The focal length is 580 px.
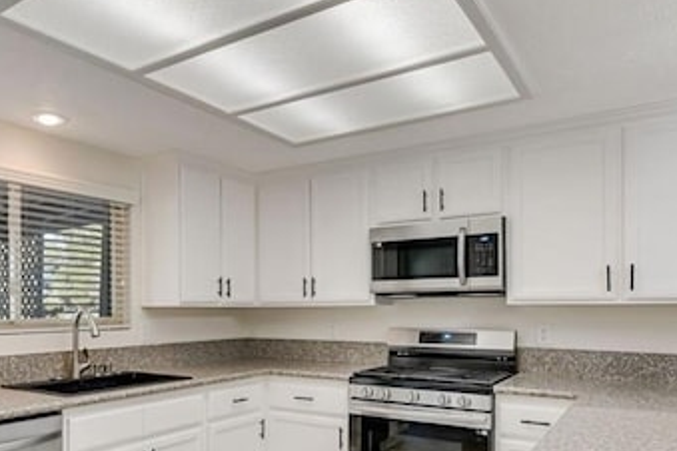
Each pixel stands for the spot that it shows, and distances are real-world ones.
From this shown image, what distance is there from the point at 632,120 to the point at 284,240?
6.84 feet

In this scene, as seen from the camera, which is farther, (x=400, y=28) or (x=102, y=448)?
(x=102, y=448)

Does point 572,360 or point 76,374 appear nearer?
point 76,374

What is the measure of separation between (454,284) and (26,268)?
238 cm

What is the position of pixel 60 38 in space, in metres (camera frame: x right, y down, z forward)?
(-0.95, -0.63, 1.95)

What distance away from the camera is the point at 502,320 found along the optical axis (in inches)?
145

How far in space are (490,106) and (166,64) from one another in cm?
152

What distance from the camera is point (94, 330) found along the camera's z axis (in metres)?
2.97

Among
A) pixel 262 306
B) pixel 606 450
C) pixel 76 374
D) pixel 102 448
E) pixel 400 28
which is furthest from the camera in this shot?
pixel 262 306

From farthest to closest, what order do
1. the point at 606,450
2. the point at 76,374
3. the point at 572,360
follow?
the point at 572,360 → the point at 76,374 → the point at 606,450

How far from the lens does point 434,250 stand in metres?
3.60

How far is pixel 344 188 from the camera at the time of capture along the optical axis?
3.97 m

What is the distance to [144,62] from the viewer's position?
2177 millimetres

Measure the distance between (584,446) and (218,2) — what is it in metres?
1.67

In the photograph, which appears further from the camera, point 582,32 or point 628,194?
point 628,194

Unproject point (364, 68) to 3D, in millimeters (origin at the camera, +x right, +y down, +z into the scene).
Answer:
(76, -580, 2362)

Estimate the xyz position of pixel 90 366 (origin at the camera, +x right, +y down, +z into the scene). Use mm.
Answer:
(-1407, 795, 3067)

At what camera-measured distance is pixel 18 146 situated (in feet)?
9.62

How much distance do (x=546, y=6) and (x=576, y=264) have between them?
1.60 meters

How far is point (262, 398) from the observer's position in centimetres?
356

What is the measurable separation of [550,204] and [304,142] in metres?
1.35

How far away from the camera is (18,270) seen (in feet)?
9.39

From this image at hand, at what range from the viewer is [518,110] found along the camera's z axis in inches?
123
